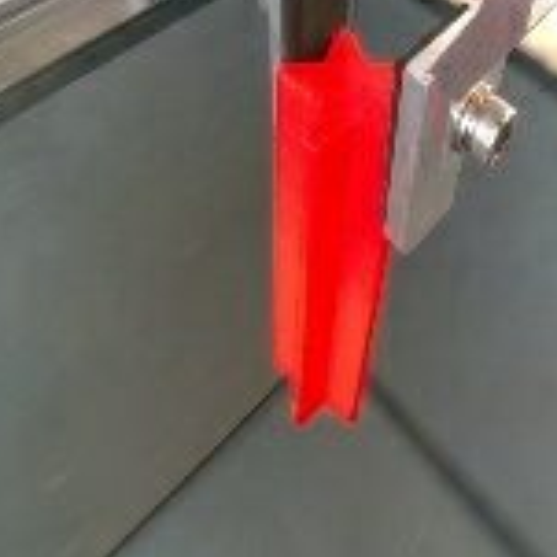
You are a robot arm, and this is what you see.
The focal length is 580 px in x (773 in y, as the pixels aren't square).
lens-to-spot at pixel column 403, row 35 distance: 44.6 centimetres
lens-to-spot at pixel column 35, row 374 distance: 36.3 centimetres
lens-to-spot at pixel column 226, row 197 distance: 42.1 centimetres
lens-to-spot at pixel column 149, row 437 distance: 39.7 centimetres
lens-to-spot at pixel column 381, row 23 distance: 45.7 centimetres
